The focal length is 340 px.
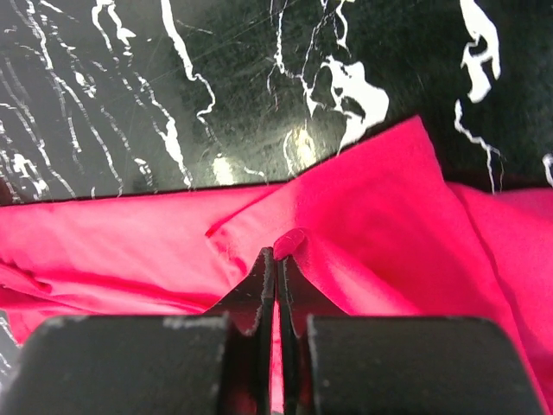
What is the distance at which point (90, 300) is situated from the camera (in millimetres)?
349

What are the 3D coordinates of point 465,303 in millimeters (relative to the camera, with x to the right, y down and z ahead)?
(93, 46, 168)

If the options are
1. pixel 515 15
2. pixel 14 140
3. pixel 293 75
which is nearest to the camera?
pixel 515 15

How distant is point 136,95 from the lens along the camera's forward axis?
0.22 m

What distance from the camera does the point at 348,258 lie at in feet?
0.58

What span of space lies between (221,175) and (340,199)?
0.274ft

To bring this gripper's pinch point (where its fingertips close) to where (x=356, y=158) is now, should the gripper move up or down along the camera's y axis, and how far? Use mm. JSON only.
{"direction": "up", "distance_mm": 45}

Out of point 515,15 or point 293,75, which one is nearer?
point 515,15

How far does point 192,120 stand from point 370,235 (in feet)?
0.42

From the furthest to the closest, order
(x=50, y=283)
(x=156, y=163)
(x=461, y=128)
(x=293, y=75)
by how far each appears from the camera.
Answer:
(x=50, y=283), (x=156, y=163), (x=293, y=75), (x=461, y=128)

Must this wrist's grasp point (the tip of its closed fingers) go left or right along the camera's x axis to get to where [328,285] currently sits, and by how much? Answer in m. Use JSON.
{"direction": "right", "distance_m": 0.027}

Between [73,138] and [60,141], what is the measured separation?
19 mm

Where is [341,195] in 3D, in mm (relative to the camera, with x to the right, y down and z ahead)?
(32, -8, 176)

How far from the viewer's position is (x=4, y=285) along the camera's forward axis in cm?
41.9

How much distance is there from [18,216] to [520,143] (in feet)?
1.39

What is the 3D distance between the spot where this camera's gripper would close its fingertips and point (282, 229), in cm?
5.2

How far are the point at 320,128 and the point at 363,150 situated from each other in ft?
0.10

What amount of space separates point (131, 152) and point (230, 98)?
0.318 ft

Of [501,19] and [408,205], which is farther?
[408,205]

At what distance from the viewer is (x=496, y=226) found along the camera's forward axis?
0.15m

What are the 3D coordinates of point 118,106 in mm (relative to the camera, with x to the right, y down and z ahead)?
(-111, -72, 231)

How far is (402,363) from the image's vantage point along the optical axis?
1.23 inches

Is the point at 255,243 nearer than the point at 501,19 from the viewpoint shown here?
No

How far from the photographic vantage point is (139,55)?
207mm

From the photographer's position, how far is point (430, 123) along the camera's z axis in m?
0.16

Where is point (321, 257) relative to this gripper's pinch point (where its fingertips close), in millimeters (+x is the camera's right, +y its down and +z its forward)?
(23, 4, 23)

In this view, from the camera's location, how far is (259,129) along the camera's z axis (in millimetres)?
194
